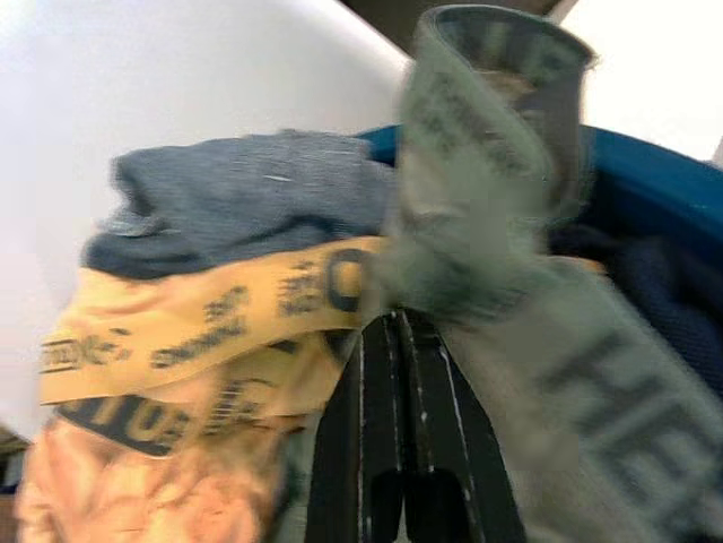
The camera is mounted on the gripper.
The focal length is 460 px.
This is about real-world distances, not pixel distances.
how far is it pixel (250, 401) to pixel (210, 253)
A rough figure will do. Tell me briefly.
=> As the crow flies, pixel (250, 401) to pixel (210, 253) is 5 centimetres.
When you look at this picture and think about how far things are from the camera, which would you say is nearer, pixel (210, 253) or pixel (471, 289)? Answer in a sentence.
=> Pixel (210, 253) and pixel (471, 289) differ in depth, and the closer of them is pixel (471, 289).
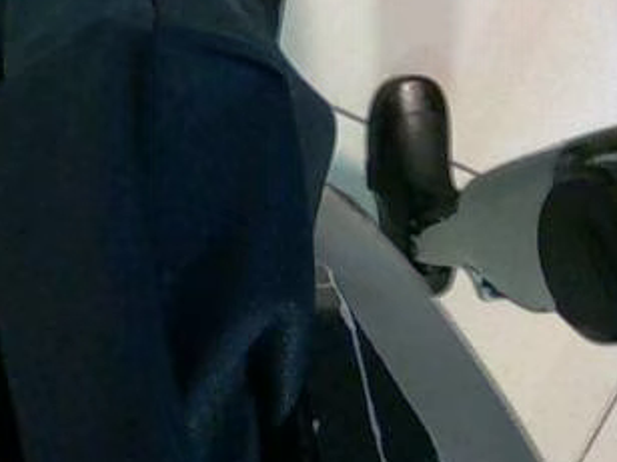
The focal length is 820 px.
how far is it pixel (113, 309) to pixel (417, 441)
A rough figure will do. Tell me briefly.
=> As the crow flies, pixel (113, 309) to pixel (417, 441) is 3 centimetres.
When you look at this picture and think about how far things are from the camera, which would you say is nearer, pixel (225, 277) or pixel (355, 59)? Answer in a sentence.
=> Pixel (225, 277) and pixel (355, 59) differ in depth, and the closer of them is pixel (225, 277).
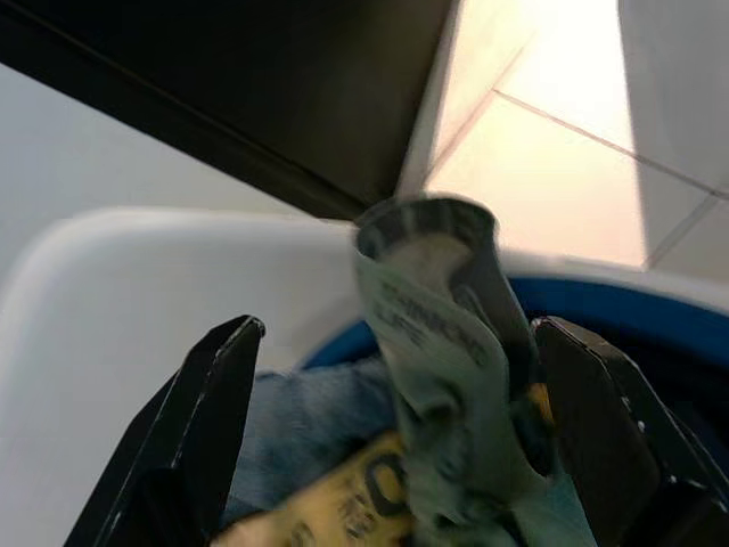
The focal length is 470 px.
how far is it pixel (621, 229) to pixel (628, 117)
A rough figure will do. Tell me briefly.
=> As the crow flies, pixel (621, 229) to pixel (628, 117) is 22 centimetres.
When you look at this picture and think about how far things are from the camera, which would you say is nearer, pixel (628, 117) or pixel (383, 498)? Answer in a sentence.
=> Pixel (628, 117) and pixel (383, 498) differ in depth, and the closer of them is pixel (383, 498).
